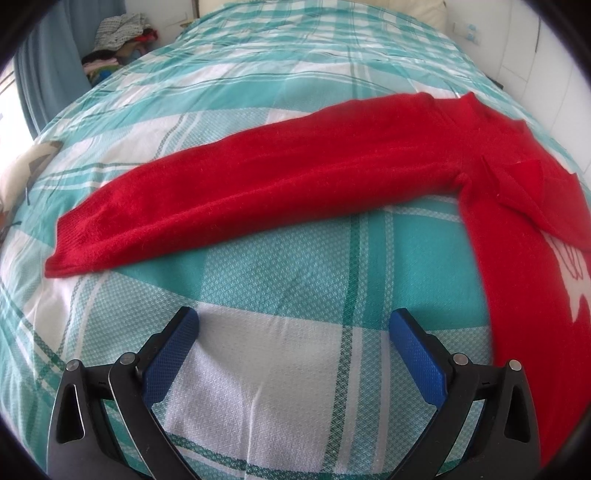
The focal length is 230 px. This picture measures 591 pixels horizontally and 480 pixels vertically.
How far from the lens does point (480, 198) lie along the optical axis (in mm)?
122

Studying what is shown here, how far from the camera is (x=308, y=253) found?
11.1 cm

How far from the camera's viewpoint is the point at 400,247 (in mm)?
114

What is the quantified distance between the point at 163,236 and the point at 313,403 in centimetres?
11.1

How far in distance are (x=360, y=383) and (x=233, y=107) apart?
0.778 feet

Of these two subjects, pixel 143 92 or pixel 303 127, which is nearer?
pixel 303 127

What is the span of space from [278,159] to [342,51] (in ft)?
1.312

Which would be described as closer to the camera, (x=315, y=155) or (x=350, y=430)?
(x=350, y=430)

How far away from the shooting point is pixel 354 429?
0.066 metres

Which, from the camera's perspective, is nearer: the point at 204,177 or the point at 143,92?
the point at 204,177

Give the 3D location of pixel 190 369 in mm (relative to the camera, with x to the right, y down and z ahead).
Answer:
(-44, 53, 80)

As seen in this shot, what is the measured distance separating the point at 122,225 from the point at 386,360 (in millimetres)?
171

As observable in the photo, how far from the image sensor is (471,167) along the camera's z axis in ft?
0.434

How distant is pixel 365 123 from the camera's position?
0.165 metres

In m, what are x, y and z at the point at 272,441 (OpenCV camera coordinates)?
(-0.008, 0.076, 0.063)

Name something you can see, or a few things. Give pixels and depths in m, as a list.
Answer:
- outstretched sleeve (259, 185): 0.134 m
- teal plaid bedspread (281, 281): 0.102 m

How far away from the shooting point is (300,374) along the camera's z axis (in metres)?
0.080

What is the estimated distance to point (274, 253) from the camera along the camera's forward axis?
0.362ft
